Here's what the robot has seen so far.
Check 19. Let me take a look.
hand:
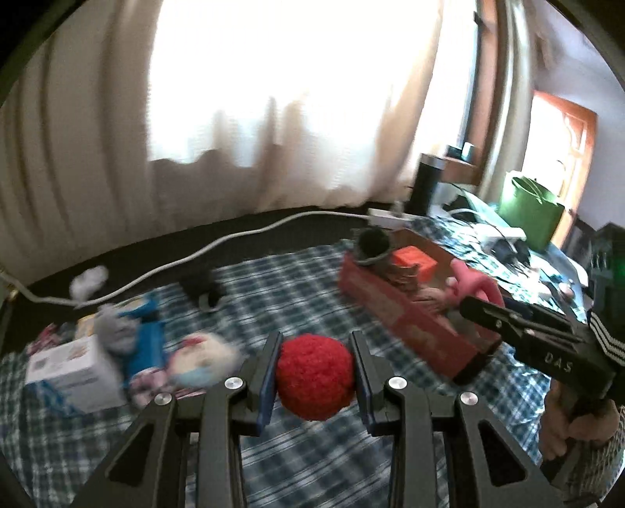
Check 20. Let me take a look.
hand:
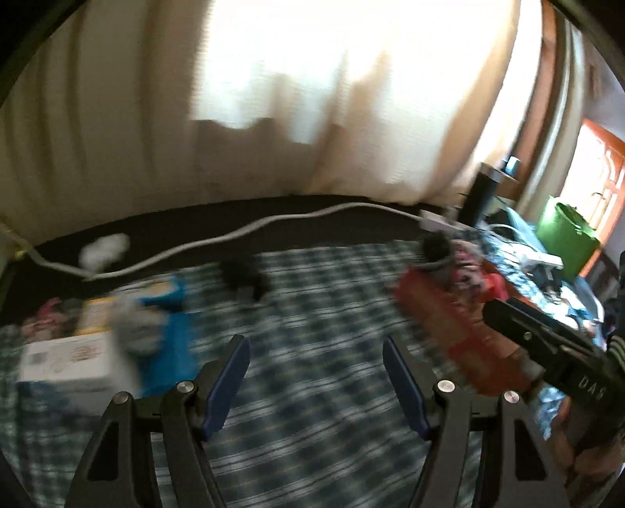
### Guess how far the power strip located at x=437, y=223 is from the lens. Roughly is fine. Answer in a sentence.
The camera is 0.47 meters from the power strip located at x=437, y=223.

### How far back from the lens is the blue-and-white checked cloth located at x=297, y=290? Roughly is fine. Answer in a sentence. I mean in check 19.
The blue-and-white checked cloth located at x=297, y=290 sits about 0.34 meters away.

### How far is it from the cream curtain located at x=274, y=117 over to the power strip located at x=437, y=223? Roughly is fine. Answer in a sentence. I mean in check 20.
That's roughly 0.39 meters.

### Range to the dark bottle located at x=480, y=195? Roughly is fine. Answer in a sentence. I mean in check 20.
Its depth is about 0.45 meters.

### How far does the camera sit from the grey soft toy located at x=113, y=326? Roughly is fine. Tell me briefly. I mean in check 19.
Roughly 0.16 meters.

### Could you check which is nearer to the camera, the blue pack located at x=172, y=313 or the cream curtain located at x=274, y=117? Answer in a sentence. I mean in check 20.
The nearer one is the blue pack.

